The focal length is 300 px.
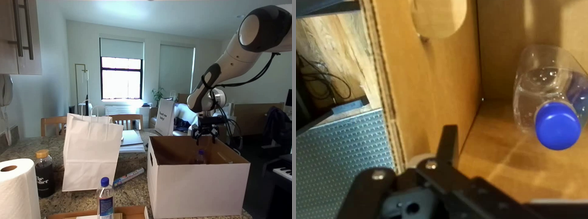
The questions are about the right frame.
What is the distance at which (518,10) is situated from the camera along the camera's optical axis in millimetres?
336

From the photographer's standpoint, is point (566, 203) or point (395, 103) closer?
point (566, 203)

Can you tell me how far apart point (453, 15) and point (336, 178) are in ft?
5.67

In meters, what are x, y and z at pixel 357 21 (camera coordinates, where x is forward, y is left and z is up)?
(1.375, 0.368, 0.389)

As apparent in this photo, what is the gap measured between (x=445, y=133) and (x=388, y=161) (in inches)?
59.94

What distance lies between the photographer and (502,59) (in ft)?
1.19

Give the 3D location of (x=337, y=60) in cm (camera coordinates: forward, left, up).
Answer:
(146.8, 48.2, 23.1)

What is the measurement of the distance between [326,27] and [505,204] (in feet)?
4.89

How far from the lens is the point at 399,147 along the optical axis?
143 millimetres

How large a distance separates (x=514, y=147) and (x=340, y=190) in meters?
1.68

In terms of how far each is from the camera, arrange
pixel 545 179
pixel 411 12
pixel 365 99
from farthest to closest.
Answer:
pixel 365 99, pixel 545 179, pixel 411 12

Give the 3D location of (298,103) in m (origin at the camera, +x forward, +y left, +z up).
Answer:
(1.413, 0.624, 0.028)

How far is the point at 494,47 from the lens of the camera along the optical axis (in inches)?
14.13

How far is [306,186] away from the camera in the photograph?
179.9cm

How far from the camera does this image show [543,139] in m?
0.20

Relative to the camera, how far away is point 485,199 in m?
0.09

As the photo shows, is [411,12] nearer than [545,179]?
Yes

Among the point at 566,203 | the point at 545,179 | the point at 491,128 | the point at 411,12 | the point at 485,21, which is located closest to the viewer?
the point at 566,203

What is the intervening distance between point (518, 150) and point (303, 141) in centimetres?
163.0

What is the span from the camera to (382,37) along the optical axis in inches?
5.07

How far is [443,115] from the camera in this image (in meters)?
0.21

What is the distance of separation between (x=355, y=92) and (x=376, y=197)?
1.47m
